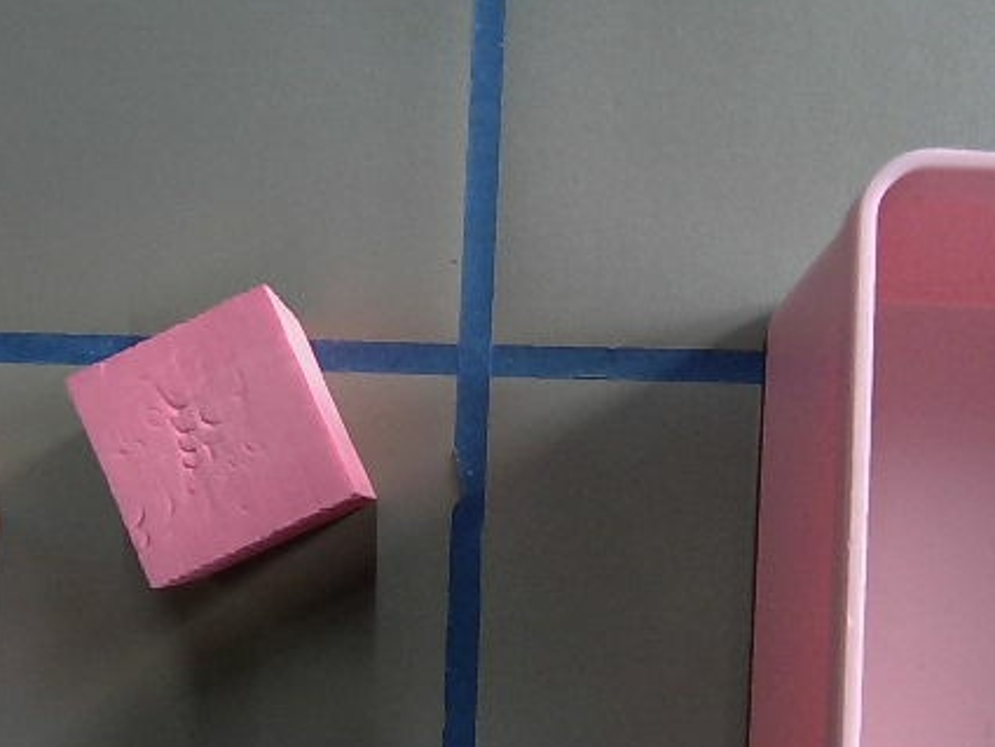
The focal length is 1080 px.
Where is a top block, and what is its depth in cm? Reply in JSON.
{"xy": [214, 425], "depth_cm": 28.4}
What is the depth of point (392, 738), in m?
0.33
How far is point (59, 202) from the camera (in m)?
0.35
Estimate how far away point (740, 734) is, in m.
0.32
